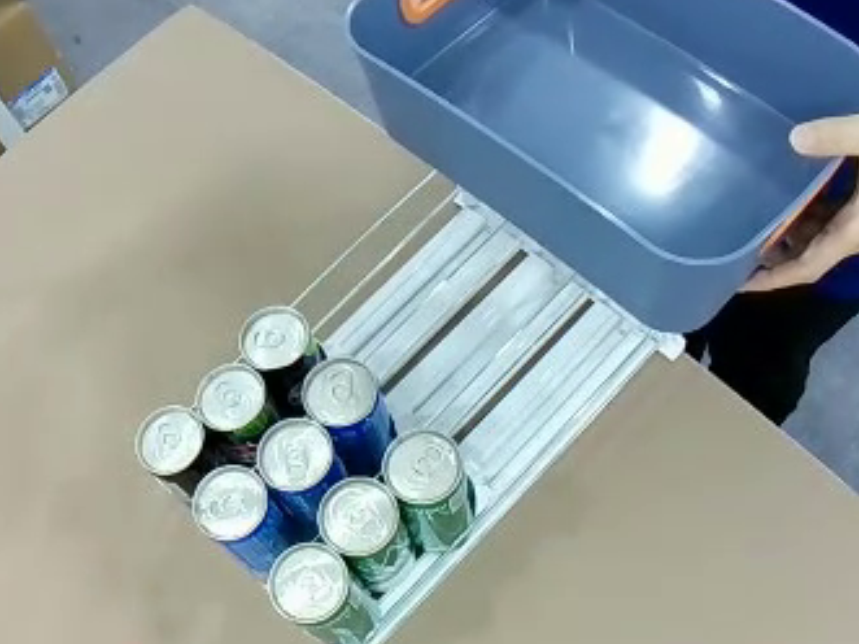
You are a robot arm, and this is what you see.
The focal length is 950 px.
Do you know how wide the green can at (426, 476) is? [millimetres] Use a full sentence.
In reality, the green can at (426, 476) is 44mm wide.
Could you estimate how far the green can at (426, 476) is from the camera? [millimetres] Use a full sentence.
The green can at (426, 476) sits 601mm from the camera.
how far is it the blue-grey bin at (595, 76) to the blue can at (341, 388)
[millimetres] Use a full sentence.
Between the blue-grey bin at (595, 76) and the blue can at (341, 388), the distance is 273mm.
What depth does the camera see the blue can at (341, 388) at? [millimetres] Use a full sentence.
From where the picture was taken, the blue can at (341, 388) is about 631mm away.
